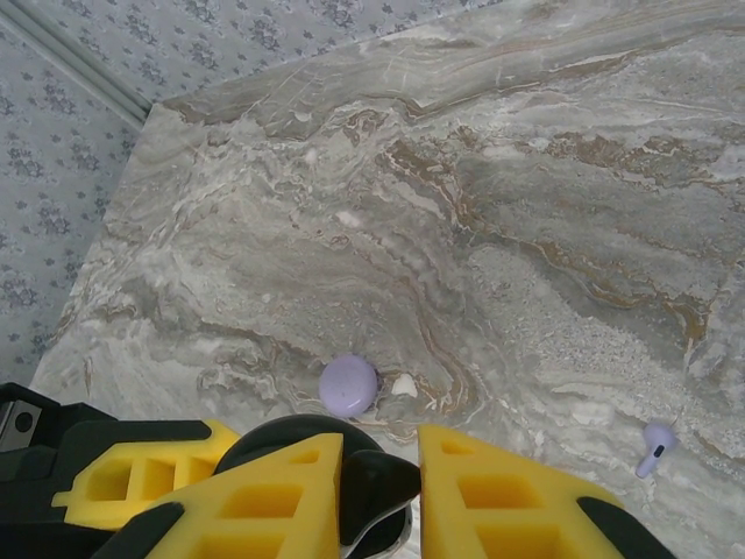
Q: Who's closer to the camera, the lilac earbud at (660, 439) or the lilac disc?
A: The lilac earbud.
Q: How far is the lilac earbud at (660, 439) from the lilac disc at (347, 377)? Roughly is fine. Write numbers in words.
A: Two hundred twelve millimetres.
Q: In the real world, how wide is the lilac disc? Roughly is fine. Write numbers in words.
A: Forty-seven millimetres.
